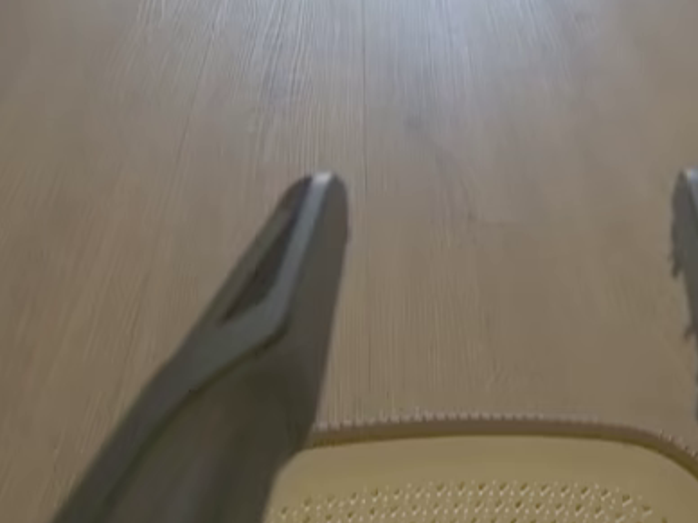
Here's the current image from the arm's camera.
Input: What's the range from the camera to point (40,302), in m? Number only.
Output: 0.768
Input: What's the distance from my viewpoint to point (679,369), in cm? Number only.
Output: 74.2
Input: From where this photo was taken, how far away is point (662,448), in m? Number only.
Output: 0.505
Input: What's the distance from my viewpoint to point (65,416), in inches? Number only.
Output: 27.3
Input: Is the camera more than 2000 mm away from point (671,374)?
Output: no
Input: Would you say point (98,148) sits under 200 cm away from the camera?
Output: yes
